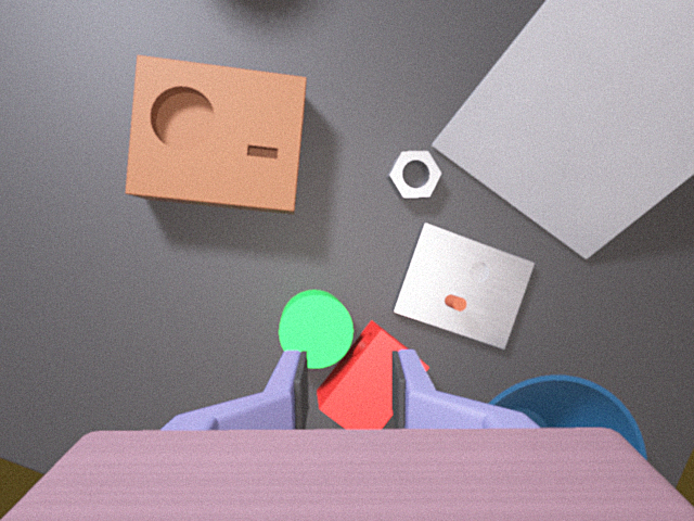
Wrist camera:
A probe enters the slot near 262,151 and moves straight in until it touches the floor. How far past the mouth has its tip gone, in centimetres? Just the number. 1
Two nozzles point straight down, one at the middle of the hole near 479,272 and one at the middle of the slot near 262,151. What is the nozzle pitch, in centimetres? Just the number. 18
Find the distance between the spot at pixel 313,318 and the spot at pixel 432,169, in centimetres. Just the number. 13
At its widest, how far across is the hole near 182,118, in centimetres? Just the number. 4
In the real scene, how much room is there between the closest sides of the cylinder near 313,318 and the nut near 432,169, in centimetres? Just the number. 9
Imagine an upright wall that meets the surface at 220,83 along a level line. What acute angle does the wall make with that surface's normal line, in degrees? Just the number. 0
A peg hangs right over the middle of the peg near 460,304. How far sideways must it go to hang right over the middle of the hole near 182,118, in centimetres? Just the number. 22
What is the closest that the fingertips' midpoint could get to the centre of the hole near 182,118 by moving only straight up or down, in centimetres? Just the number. 15
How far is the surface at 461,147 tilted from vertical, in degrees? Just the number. 52
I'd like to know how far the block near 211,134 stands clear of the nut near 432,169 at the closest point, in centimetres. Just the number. 6
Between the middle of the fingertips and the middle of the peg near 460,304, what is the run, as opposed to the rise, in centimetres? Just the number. 10
